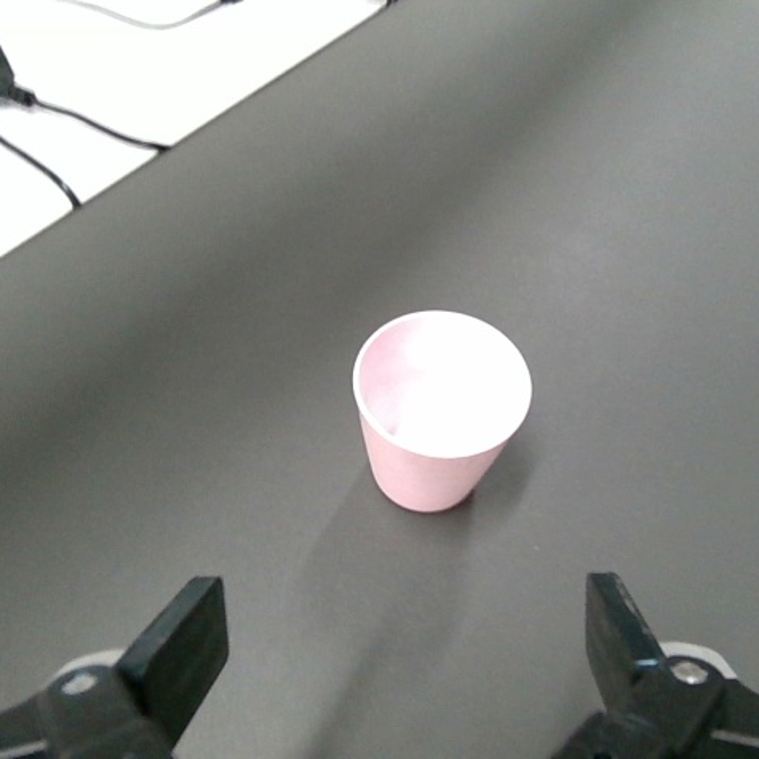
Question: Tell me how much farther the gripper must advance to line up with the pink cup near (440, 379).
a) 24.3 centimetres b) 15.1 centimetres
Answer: b)

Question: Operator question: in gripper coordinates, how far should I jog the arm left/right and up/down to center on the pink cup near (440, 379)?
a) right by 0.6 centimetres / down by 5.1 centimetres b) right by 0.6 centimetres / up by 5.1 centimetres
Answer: b)

